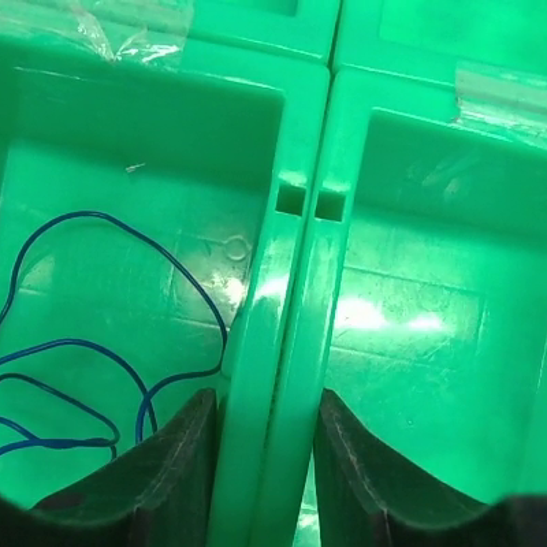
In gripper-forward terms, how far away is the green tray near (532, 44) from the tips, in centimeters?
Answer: 15 centimeters
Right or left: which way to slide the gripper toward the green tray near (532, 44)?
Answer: right
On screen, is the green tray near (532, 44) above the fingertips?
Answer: yes
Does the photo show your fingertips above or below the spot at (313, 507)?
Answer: above
